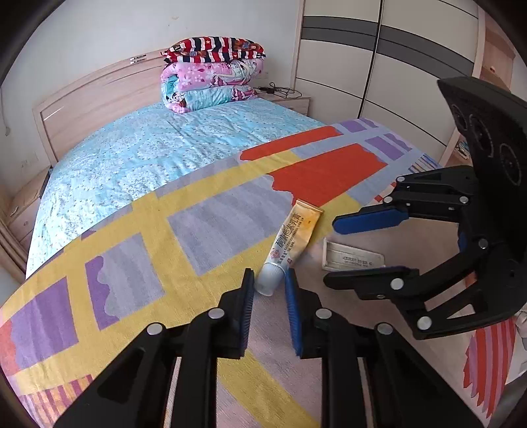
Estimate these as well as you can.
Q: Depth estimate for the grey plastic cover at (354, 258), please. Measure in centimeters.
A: 15 cm
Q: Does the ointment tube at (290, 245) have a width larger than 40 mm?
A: no
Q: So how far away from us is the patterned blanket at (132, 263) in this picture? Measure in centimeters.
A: 12 cm
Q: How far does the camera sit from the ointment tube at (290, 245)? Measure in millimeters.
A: 139 mm
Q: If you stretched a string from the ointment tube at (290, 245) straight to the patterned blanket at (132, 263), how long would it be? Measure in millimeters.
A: 118 mm
